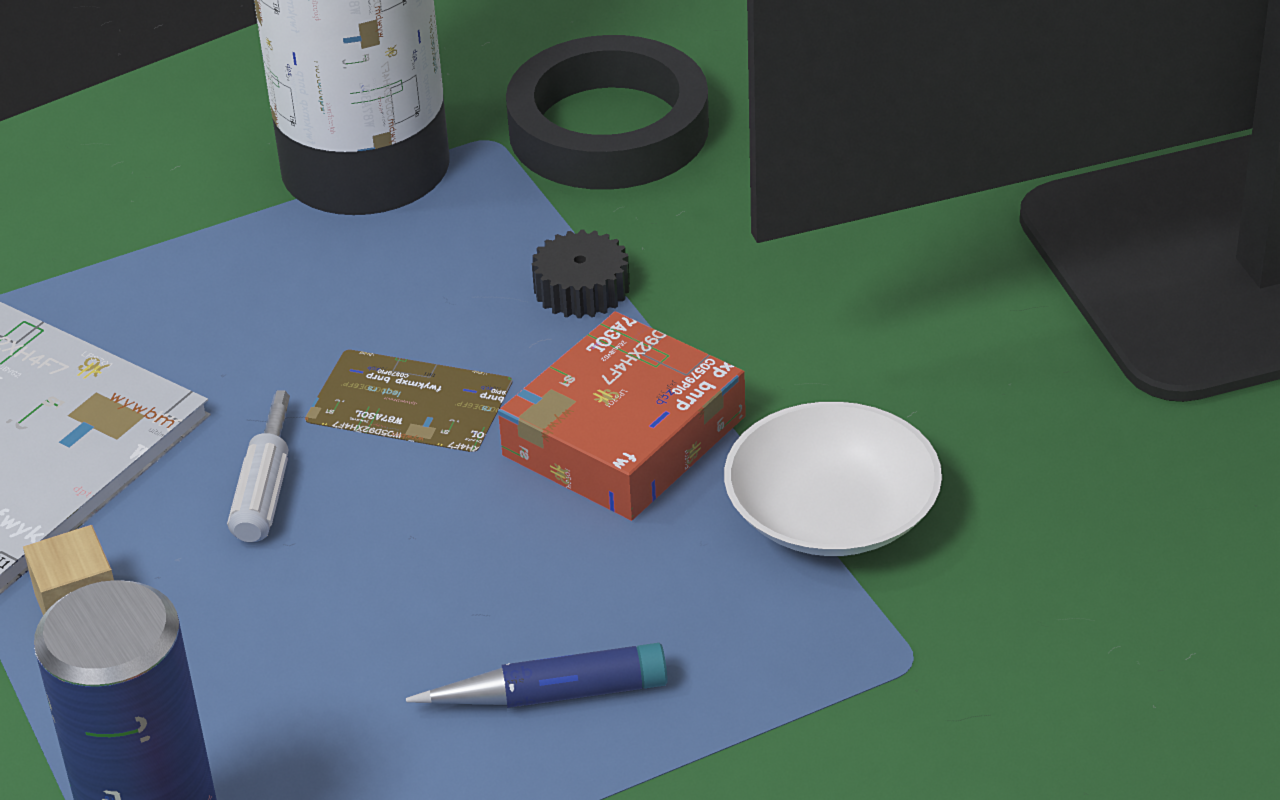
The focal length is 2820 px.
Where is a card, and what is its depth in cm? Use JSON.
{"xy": [409, 400], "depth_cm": 132.5}
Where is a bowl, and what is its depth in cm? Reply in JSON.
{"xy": [832, 477], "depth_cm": 126.9}
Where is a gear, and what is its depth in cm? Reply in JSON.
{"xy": [580, 273], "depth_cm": 136.4}
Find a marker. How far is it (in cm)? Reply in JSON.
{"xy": [557, 678], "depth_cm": 116.7}
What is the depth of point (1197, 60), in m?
1.28
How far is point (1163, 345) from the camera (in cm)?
132.0
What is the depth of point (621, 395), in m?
1.28
